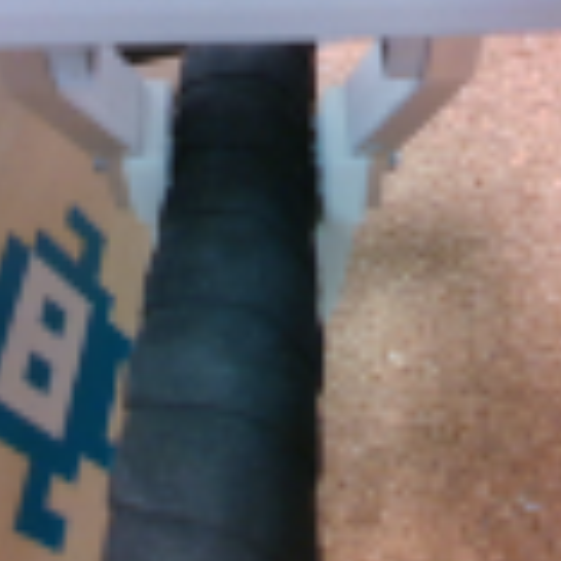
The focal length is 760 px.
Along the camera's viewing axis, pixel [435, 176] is 32 centimeters out.
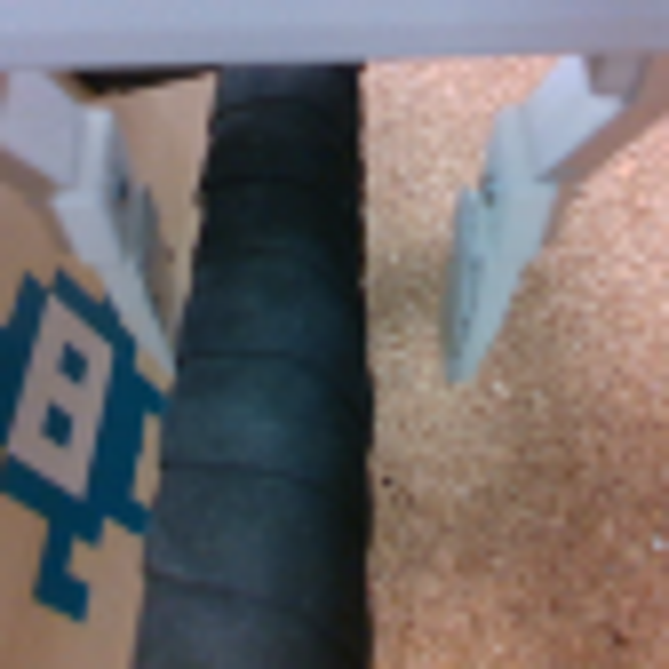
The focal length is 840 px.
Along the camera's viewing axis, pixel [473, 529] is 25 centimeters out.
